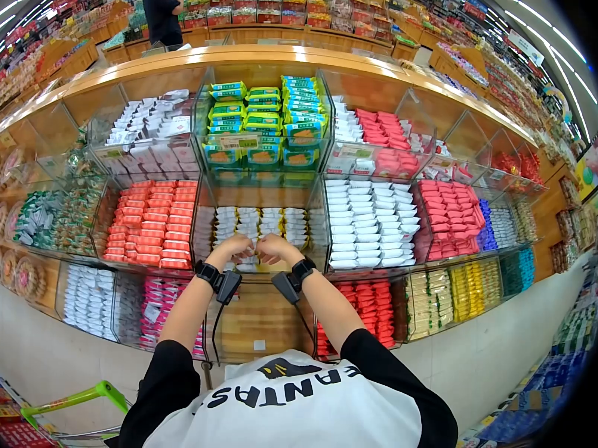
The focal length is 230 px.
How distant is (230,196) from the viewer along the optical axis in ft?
2.254

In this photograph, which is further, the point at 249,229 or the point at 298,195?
the point at 298,195

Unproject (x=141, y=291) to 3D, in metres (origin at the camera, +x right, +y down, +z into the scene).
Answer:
(-0.548, 0.250, 0.648)

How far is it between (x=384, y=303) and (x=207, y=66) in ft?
2.891

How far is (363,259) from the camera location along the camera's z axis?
1.695ft

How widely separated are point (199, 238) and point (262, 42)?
29.37 inches

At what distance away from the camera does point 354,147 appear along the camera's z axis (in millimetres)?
485

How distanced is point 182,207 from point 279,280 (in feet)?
0.942

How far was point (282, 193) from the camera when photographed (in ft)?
2.404

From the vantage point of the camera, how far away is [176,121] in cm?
42.6

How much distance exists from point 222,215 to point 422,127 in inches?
31.26

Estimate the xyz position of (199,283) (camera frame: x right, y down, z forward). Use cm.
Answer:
(-18.2, 11.4, 39.0)

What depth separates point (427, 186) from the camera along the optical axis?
0.592 m

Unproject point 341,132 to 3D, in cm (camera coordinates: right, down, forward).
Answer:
(11.1, -22.4, 53.5)

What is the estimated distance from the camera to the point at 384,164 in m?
0.582

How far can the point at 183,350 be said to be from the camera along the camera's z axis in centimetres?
30.1

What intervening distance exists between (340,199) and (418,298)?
17.51 inches

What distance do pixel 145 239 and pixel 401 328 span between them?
810 millimetres

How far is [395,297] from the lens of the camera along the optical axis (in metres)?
0.697
